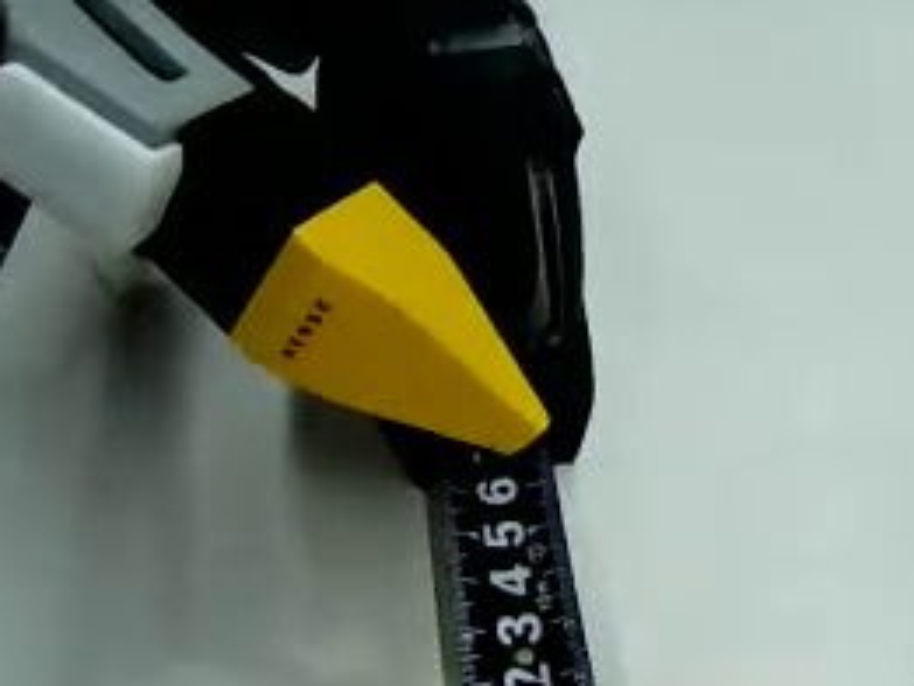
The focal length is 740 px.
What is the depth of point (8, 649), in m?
0.138
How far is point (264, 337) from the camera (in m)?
0.106
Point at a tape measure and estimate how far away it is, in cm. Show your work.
Position in the image: (509, 610)
Opposite edges: (446, 640), (580, 614)
Size in pixels = √((580 − 446)² + (640 − 614)²) = 136 px
True size ≈ 2.4 cm
Distance = focal length × true size / size in pixels = 740 × 2.4 / 136 = 13.1 cm
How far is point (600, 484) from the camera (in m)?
0.157
